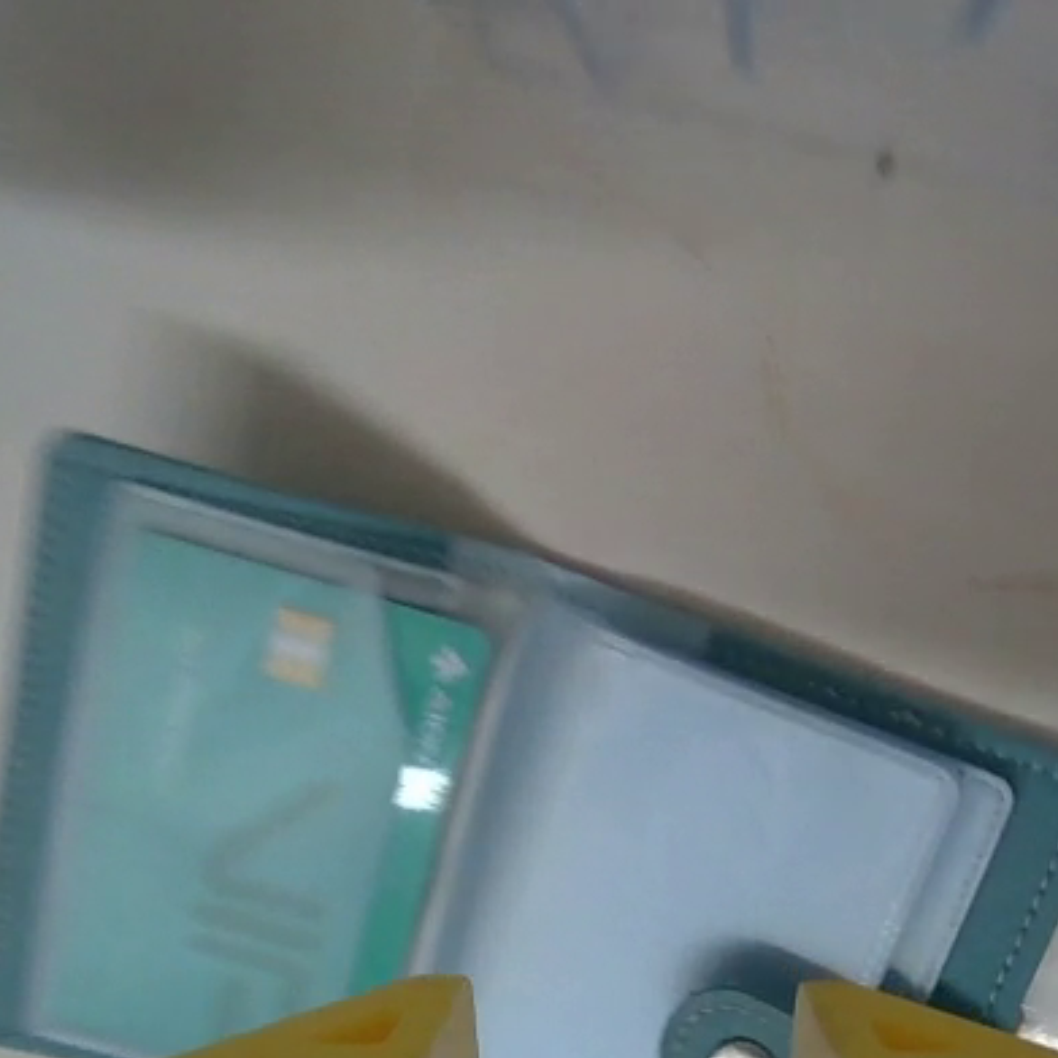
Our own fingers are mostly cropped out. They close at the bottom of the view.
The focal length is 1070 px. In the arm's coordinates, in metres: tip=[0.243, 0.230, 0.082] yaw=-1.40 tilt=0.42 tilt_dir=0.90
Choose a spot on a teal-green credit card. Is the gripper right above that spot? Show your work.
Teal-green credit card: at (250, 815)
Where the gripper would land: (755, 823)
Gap right in the picture ≈ -0.077 m
Gap up in the picture ≈ -0.004 m
Picture right, in the arm's axes = (cos(yaw), sin(yaw)) = (cos(-1.40), sin(-1.40)) = (0.170, -0.985)
Picture up, in the arm's axes = (-sin(yaw), cos(yaw)) = (0.985, 0.170)
Move = gap right × picture right + gap up × picture up = -0.077 × (0.170, -0.985) + (-0.004) × (0.985, 0.170) = (-0.017, 0.075) m
Target = tip + move = (0.243, 0.230) + (-0.017, 0.075) = (0.226, 0.305) m
Distance to move = √((-0.017)² + 0.075²) = 0.077 m
Lined up (within 0.02 m)? 0.077 ≥ 0.02, so no
